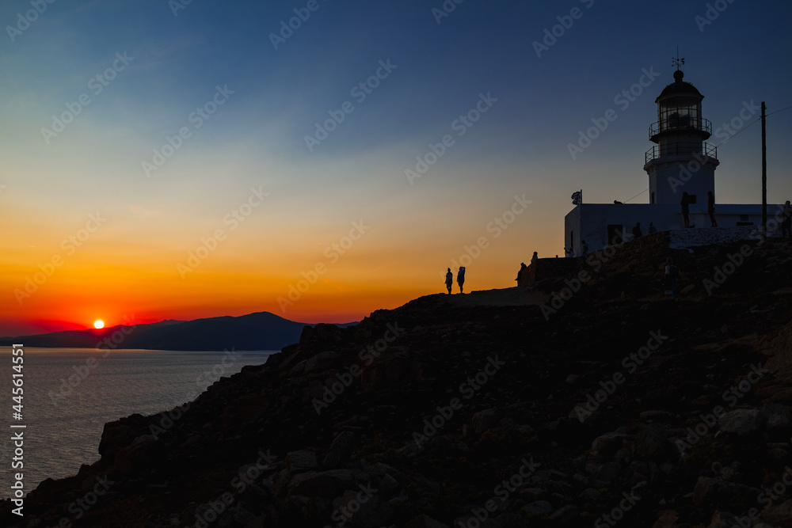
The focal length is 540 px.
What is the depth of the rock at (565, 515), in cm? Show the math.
Edges: (550, 521), (577, 506)
Physical size ≈ 40.9 cm
Size in the image = √((577 − 550)² + (521 − 506)²) = 31 px
Distance = focal length × physical size ÷ size in the image = 540 × 40.9 ÷ 31 = 712.5 cm
